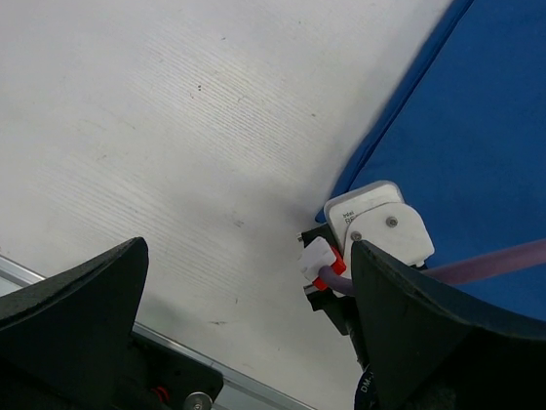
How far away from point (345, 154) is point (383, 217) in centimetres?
20.1

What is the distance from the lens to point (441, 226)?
1.325 feet

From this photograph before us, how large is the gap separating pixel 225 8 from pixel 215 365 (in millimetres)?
355

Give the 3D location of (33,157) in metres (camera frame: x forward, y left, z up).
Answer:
(0.344, 0.220, 0.044)

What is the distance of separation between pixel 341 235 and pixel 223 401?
0.294m

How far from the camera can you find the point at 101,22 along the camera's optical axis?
338mm

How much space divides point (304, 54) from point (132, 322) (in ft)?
1.031

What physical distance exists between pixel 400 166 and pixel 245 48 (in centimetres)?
18.9

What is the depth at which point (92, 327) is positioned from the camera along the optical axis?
10.0cm

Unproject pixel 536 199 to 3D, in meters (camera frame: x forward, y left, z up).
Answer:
(0.409, -0.280, 0.006)

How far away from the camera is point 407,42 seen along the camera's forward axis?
0.386 m

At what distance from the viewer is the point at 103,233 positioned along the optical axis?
363 mm

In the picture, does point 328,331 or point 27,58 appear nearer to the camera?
point 27,58

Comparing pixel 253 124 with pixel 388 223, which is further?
pixel 253 124

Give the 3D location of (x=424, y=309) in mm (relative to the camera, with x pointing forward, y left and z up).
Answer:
(83, -32, -22)

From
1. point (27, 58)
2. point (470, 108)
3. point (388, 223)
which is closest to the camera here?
point (388, 223)

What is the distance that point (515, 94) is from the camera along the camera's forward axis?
387 millimetres

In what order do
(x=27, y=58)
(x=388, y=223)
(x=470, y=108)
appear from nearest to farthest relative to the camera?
(x=388, y=223), (x=27, y=58), (x=470, y=108)

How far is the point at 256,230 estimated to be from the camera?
0.387 metres

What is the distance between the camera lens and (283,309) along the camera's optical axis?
0.404m

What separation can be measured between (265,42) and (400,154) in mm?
170

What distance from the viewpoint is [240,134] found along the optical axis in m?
0.371

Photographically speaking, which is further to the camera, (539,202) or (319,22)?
(539,202)
